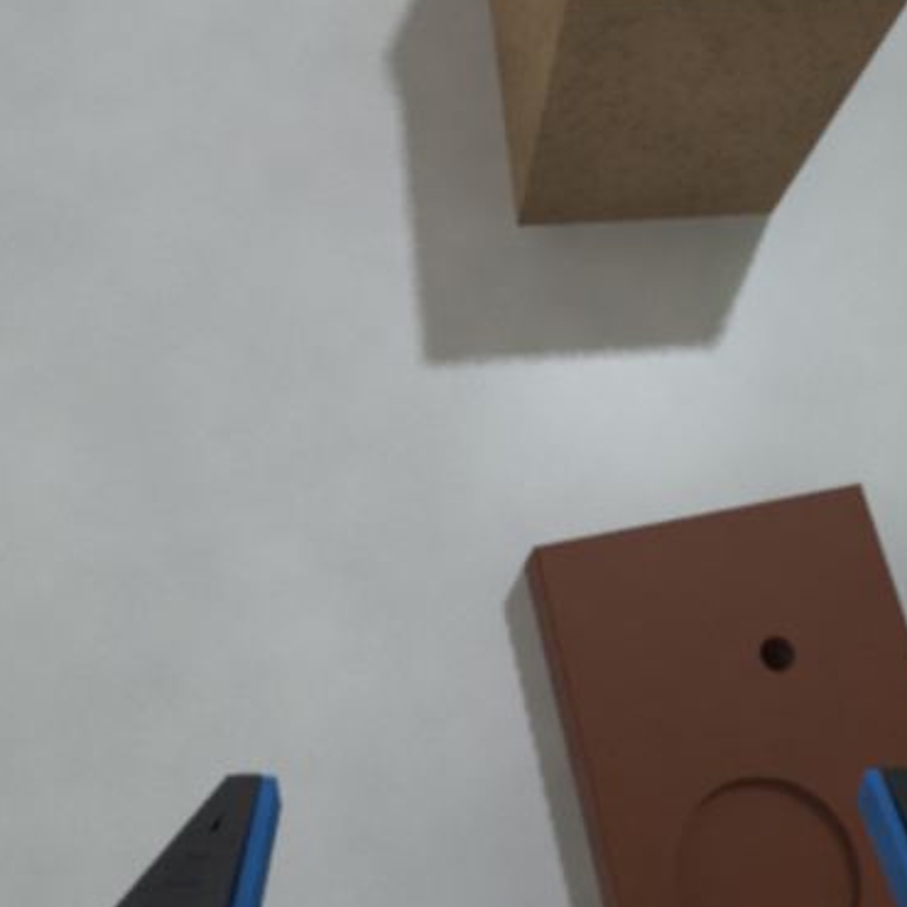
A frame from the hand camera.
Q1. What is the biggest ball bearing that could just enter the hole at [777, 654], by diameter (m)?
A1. 0.006

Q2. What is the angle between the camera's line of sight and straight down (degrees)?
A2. 19

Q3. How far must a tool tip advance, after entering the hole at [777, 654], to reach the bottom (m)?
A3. 0.011

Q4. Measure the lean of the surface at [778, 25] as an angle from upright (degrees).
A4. 0

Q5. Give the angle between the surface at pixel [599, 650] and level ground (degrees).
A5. 0

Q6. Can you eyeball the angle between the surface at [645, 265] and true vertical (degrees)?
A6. 90

